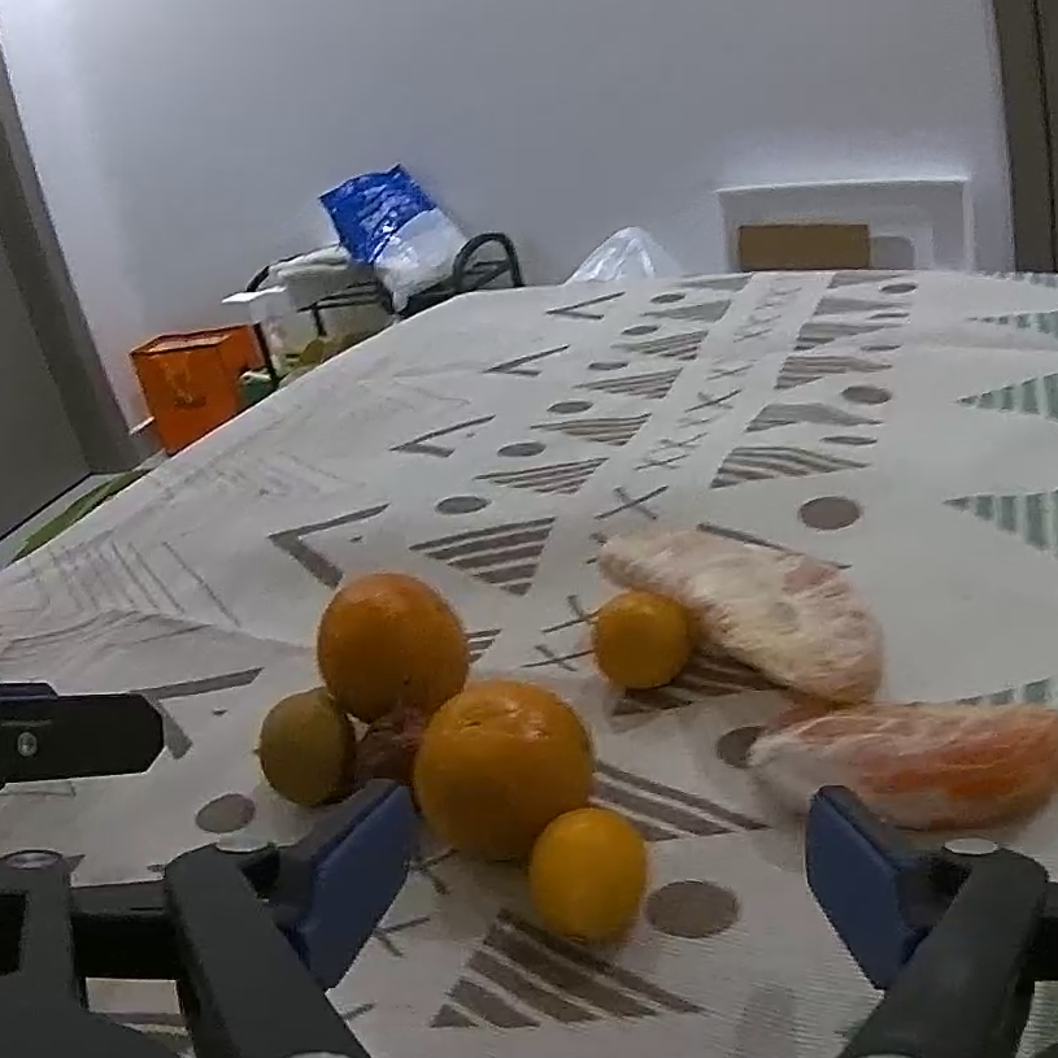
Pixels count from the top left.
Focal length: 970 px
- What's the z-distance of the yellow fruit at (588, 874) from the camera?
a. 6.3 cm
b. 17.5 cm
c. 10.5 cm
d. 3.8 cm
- b. 17.5 cm
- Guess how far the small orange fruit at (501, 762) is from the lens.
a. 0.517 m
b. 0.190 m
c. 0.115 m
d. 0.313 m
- b. 0.190 m
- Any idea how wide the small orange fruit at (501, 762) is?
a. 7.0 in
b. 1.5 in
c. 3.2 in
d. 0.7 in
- b. 1.5 in
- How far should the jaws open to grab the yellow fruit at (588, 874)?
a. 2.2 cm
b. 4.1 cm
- a. 2.2 cm
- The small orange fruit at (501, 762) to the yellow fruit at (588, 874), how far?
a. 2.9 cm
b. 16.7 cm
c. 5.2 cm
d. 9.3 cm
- a. 2.9 cm
